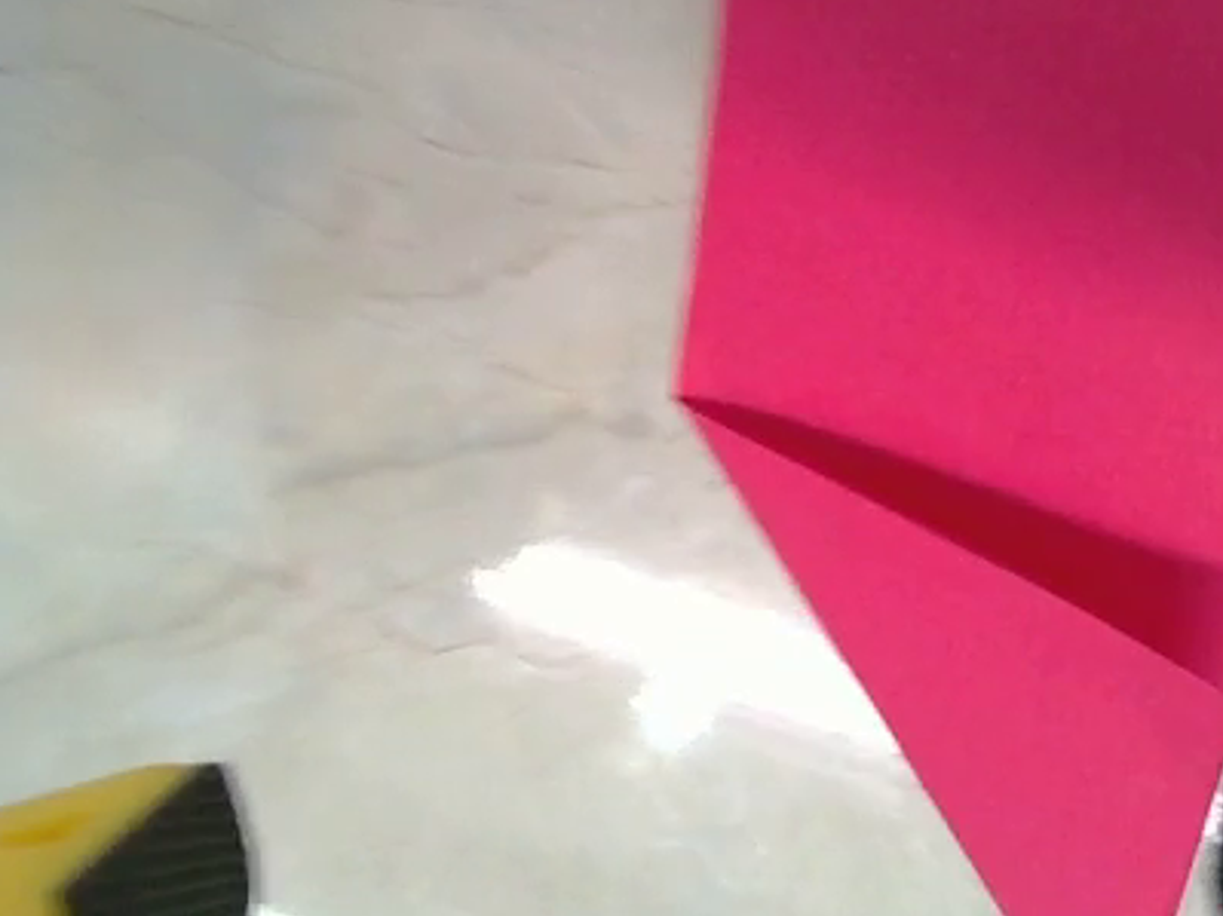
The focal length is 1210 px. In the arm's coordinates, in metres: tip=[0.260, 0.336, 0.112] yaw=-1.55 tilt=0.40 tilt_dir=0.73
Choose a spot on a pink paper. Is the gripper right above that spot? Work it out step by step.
Pink paper: pixel (1031, 243)
Where the gripper would land: (900, 488)
Offset right in the picture ≈ 0.020 m
Offset up in the picture ≈ 0.039 m
Picture right, in the arm's axes = (cos(yaw), sin(yaw)) = (cos(-1.55), sin(-1.55)) = (0.021, -1.000)
Picture up, in the arm's axes = (-sin(yaw), cos(yaw)) = (1.000, 0.021)
Move = offset right × picture right + offset up × picture up = 0.020 × (0.021, -1.000) + 0.039 × (1.000, 0.021) = (0.039, -0.019) m
Goal = tip + move = (0.260, 0.336) + (0.039, -0.019) = (0.299, 0.317) m
Distance to move = √(0.039² + (-0.019)²) = 0.043 m
Lined up (within 0.02 m)? 0.043 ≥ 0.02, so no
